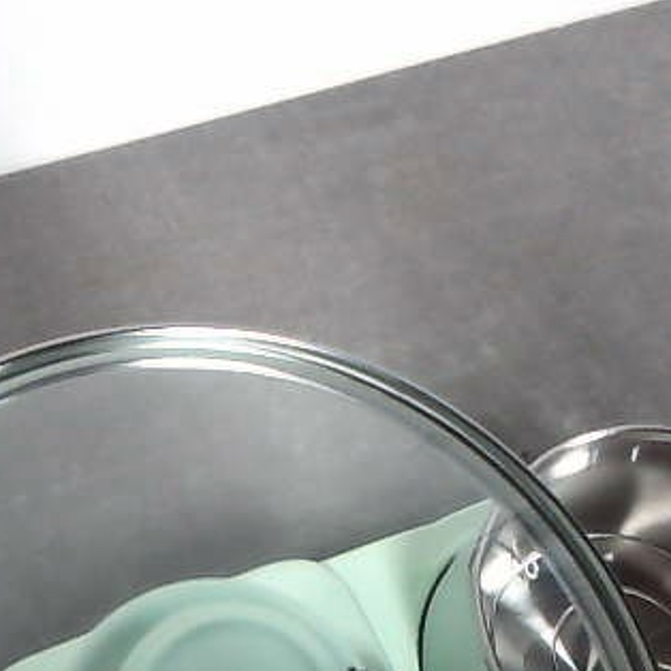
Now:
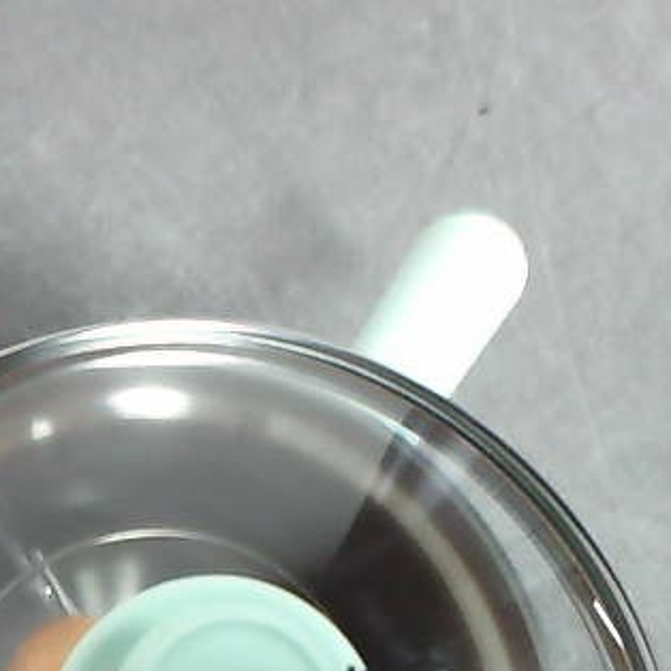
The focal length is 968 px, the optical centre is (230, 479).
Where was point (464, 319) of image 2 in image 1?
out of view
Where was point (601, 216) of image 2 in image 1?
out of view
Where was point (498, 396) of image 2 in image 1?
out of view
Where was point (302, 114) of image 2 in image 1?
out of view
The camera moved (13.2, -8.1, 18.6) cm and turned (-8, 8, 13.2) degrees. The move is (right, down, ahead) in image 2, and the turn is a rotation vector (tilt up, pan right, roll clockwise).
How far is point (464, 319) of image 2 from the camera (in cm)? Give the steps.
Match in image 1: out of view, so can't triangulate
Depth by eye ≈ 25.5 cm
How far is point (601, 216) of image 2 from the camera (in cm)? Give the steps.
Match in image 1: out of view, so can't triangulate
Depth by eye ≈ 41.6 cm
